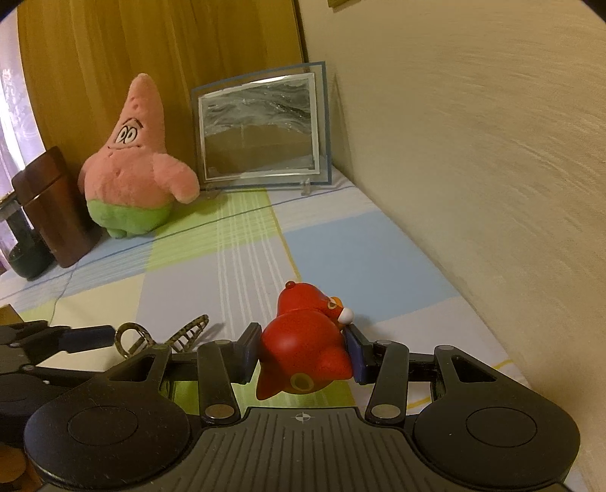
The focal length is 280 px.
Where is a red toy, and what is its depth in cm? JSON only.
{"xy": [303, 356], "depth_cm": 11.2}
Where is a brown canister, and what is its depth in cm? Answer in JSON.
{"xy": [72, 236], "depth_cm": 35.9}
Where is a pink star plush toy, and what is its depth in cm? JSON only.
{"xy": [131, 183], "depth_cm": 31.8}
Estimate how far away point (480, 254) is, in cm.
17.9
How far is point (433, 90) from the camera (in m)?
0.17
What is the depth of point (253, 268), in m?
0.28
